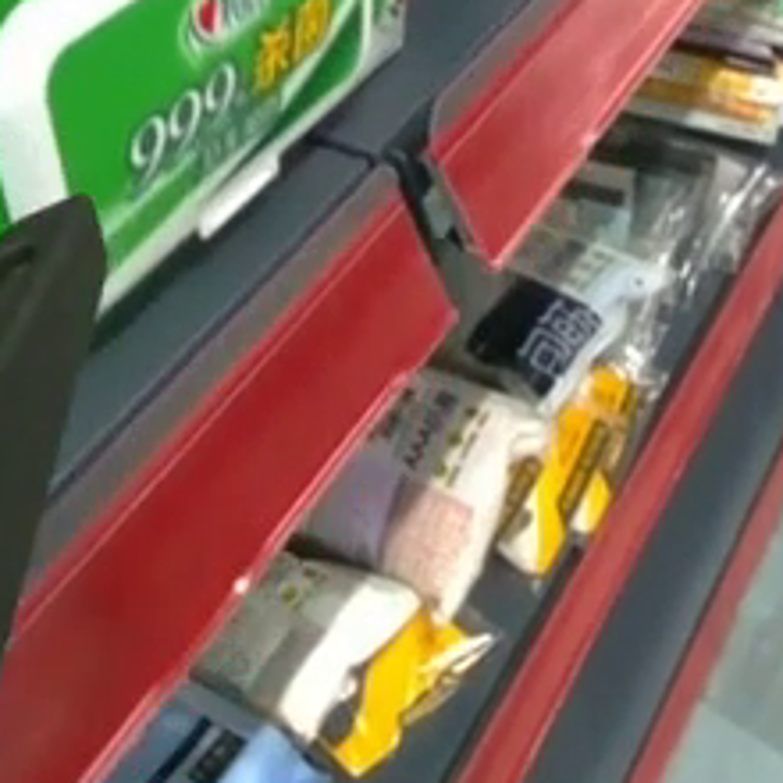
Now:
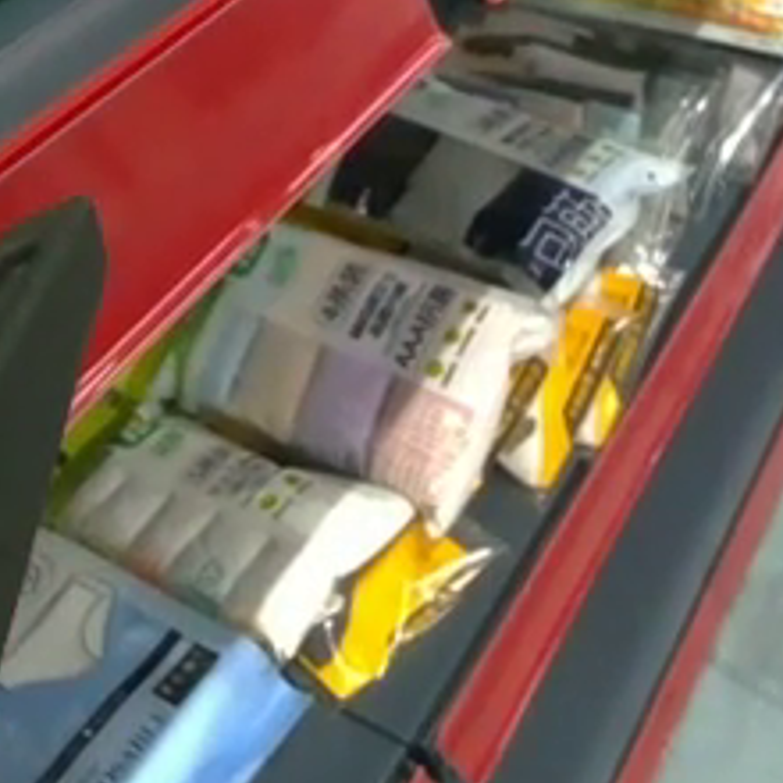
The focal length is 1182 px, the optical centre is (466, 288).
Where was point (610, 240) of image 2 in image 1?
[600, 346]
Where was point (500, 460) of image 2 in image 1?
[499, 550]
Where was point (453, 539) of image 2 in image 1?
[456, 625]
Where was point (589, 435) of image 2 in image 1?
[581, 524]
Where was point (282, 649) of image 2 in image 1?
[303, 733]
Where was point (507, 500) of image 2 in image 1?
[505, 586]
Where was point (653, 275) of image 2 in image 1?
[640, 374]
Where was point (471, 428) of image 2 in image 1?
[473, 524]
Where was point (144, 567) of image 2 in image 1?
hidden
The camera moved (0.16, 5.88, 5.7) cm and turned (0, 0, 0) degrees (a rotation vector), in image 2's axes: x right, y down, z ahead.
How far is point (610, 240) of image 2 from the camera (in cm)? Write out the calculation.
Same point in image 1: (600, 346)
Lens distortion: small
Corrected for the turn = (600, 346) rotated by (0, 0, 0) degrees = (600, 346)
Disparity in y = 346 - 240 = 106 px
Pixels from centre = 346 - 288 = 58 px
Depth = (focal length · move down - pixels from centre · move ahead) / disparity = (1182 · 5.88 - 58 · 5.7) / 106 = (6950.16 - 330.6) / 106 = 6619.56 / 106 = 62.4 cm
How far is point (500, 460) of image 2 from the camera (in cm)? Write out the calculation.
Same point in image 1: (499, 550)
Lens distortion: small
Corrected for the turn = (499, 550) rotated by (0, 0, 0) degrees = (499, 550)
Disparity in y = 550 - 460 = 90 px
Pixels from centre = 550 - 288 = 262 px
Depth = (focal length · move down - pixels from centre · move ahead) / disparity = (1182 · 5.88 - 262 · 5.7) / 90 = (6950.16 - 1493.4) / 90 = 5456.76 / 90 = 60.6 cm
